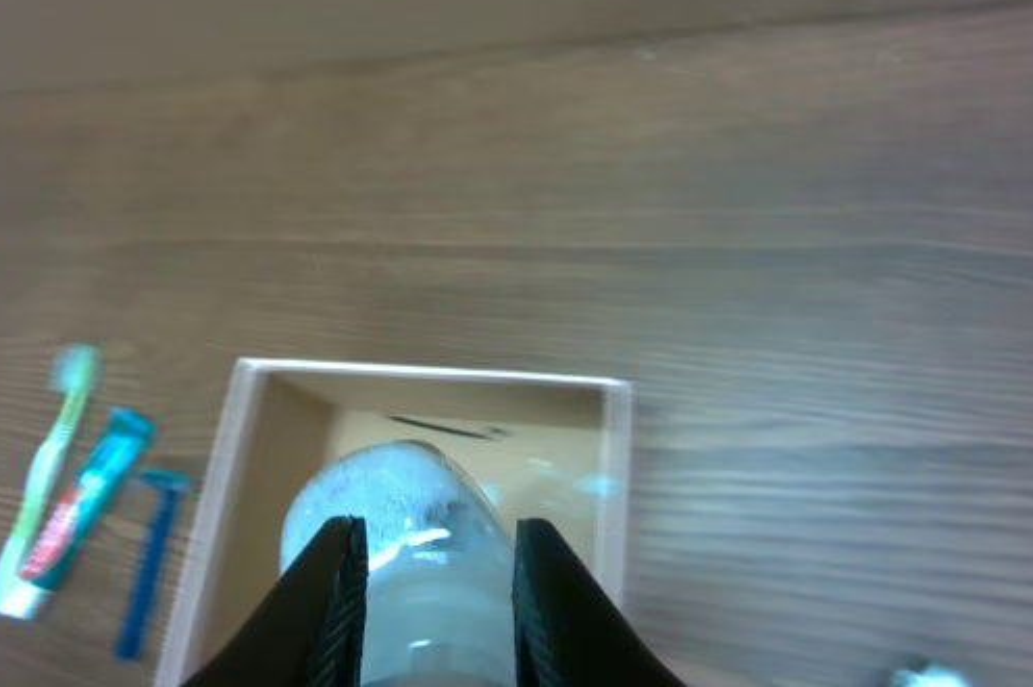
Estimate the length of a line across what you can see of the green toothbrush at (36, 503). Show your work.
True size ≈ 19.7 cm
Edges: (9, 615), (76, 346)
Apparent size = √((76 − 9)² + (615 − 346)²) = 277 px
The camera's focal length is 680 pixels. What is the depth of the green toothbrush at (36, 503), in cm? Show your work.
Distance = focal length × true size / apparent size = 680 × 19.7 / 277 = 48.4 cm
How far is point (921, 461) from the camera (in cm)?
31.6
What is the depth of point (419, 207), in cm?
47.4
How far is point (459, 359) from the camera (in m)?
0.420
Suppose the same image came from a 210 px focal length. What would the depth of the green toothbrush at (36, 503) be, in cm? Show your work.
Distance = focal length × true size / apparent size = 210 × 19.7 / 277 = 14.9 cm
